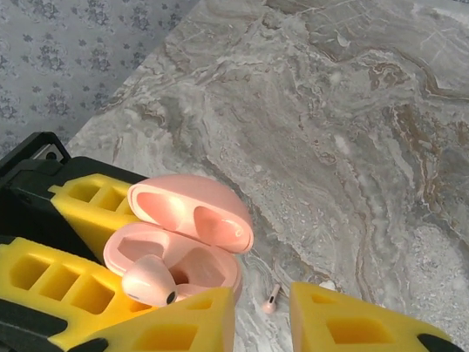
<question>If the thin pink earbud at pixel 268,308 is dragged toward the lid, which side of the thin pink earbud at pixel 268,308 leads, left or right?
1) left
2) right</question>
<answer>1) left</answer>
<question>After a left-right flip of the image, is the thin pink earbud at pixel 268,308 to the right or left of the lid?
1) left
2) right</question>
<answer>1) left</answer>
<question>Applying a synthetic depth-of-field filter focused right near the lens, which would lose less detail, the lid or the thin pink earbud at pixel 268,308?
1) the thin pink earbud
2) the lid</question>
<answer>2) the lid</answer>
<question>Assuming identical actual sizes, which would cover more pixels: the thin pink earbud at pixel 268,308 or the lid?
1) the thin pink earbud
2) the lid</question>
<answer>2) the lid</answer>
